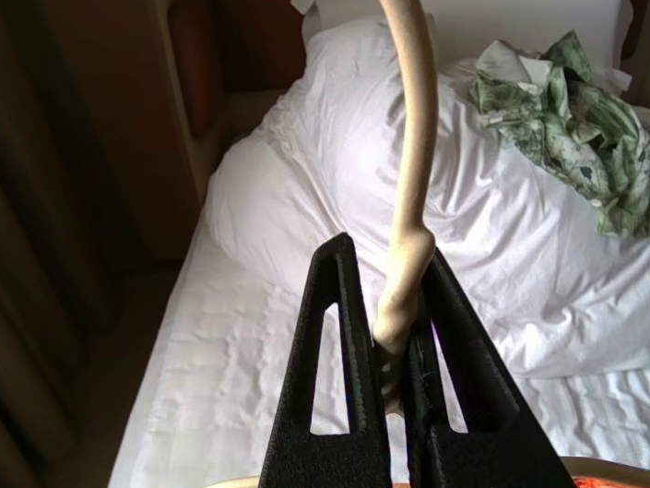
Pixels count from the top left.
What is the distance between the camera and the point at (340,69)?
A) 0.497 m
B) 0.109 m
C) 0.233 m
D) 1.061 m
D
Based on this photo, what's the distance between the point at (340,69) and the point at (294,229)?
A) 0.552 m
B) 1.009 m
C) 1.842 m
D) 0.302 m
D
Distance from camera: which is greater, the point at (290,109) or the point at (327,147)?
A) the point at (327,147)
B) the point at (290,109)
B
